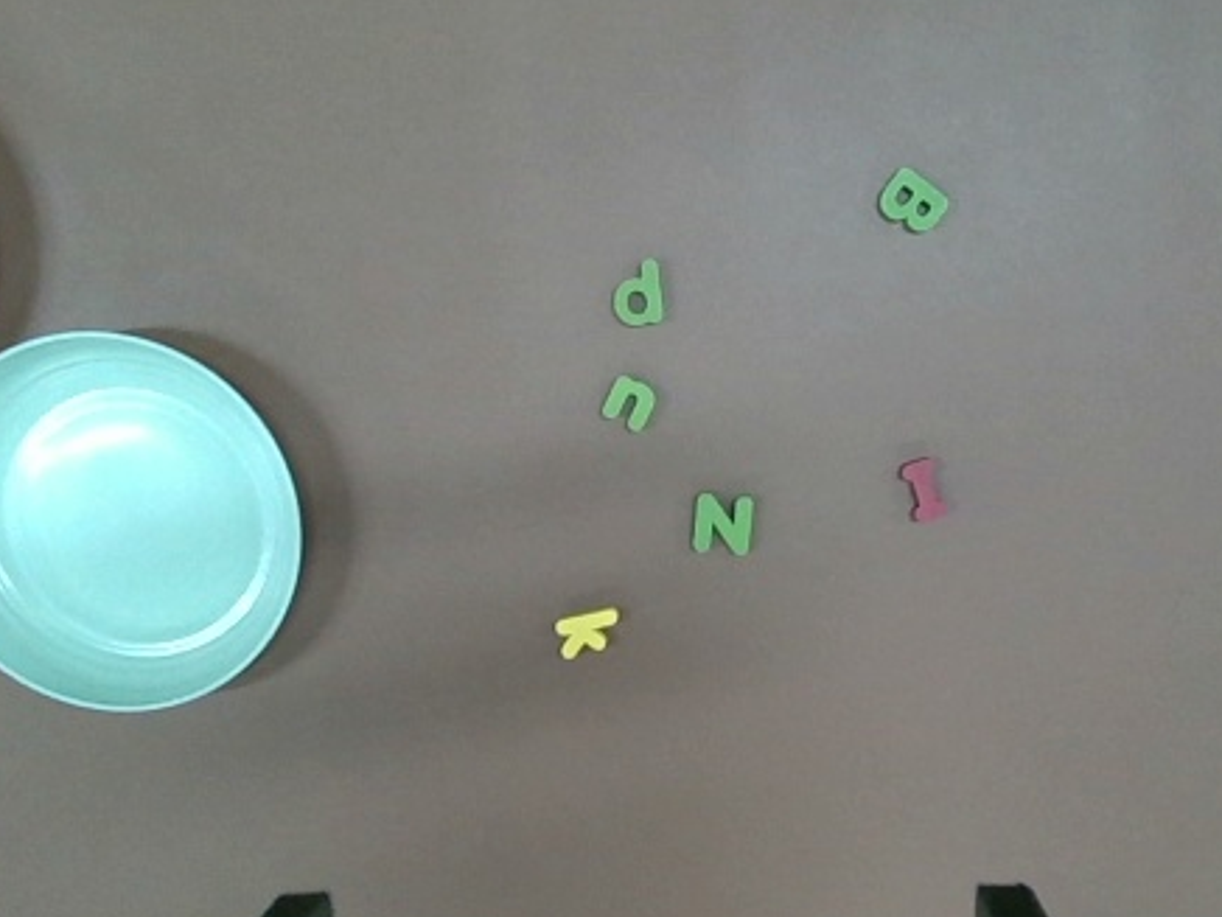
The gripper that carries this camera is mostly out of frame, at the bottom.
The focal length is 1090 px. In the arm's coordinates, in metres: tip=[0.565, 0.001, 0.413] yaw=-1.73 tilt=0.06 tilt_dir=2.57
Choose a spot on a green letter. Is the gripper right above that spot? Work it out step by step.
Green letter: pixel (713, 525)
Where the gripper would land: (718, 491)
Error right in the picture ≈ -0.003 m
Error up in the picture ≈ -0.019 m
Picture right, in the arm's axes = (cos(yaw), sin(yaw)) = (cos(-1.73), sin(-1.73)) = (-0.159, -0.987)
Picture up, in the arm's axes = (-sin(yaw), cos(yaw)) = (0.987, -0.159)
Move = error right × picture right + error up × picture up = -0.003 × (-0.159, -0.987) + (-0.019) × (0.987, -0.159) = (-0.018, 0.006) m
New position = tip + move = (0.565, 0.001) + (-0.018, 0.006) = (0.547, 0.007) m
Distance to move = √((-0.018)² + 0.006²) = 0.019 m
Lined up (within 0.02 m)? 0.019 < 0.02, so yes
